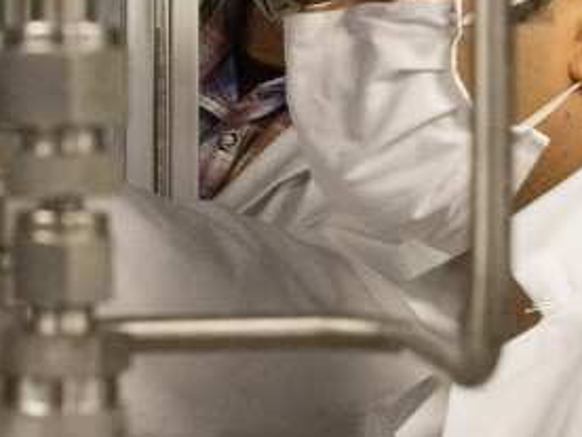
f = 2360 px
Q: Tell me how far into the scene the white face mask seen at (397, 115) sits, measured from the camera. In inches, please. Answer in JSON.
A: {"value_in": 46.2}
